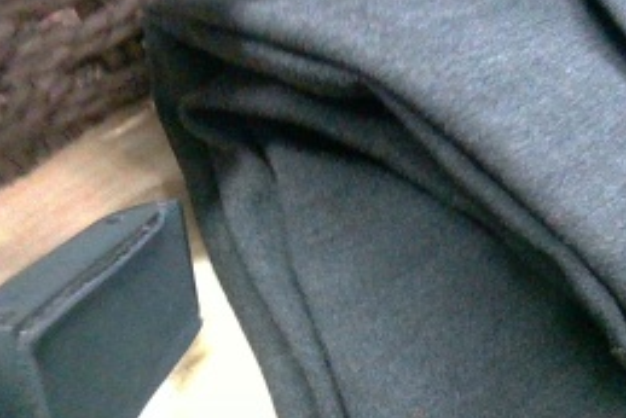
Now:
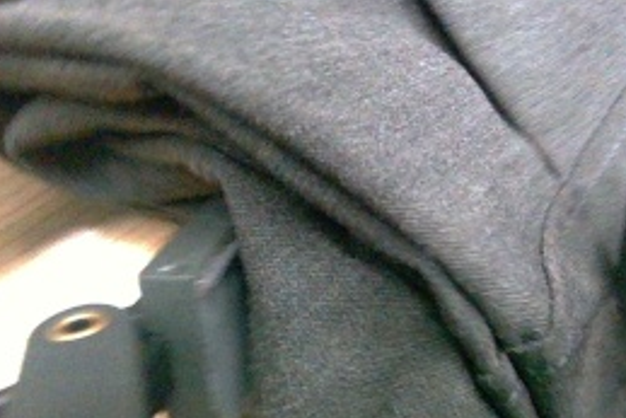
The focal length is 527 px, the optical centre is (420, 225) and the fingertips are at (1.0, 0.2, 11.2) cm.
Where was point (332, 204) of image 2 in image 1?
[491, 198]
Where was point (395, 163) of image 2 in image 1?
[546, 164]
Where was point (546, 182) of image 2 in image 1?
out of view
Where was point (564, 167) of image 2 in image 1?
out of view
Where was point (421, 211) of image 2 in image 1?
[565, 207]
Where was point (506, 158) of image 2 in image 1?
out of view
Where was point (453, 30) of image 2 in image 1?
[615, 12]
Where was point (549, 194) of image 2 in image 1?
out of view
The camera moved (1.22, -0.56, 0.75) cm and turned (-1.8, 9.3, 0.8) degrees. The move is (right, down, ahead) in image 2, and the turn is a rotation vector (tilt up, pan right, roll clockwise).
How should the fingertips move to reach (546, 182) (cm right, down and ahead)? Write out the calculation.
Match in image 1: out of view, so can't triangulate
Depth: about 9.4 cm
Right of the camera = (x - centre x) * depth / focal length = (546 - 420) * 9.4 / 527 = 2.2 cm
Down from the camera = (y - centre y) * depth / focal length = (182 - 225) * 9.4 / 527 = -0.8 cm
Offset = (right, down, depth) - fingertips = (2.2, -0.8, 9.4) - (1.0, 0.2, 11.2) = (1.2, -1.0, -1.8) cm
Between the fingers? maybe
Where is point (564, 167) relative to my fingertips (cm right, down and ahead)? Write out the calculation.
Match in image 1: out of view, so can't triangulate
Depth: about 9.7 cm
Right of the camera = (x - centre x) * depth / focal length = (564 - 420) * 9.7 / 527 = 2.7 cm
Down from the camera = (y - centre y) * depth / focal length = (167 - 225) * 9.7 / 527 = -1.1 cm
Offset = (right, down, depth) - fingertips = (2.7, -1.1, 9.7) - (1.0, 0.2, 11.2) = (1.7, -1.3, -1.5) cm
Between the fingers? maybe
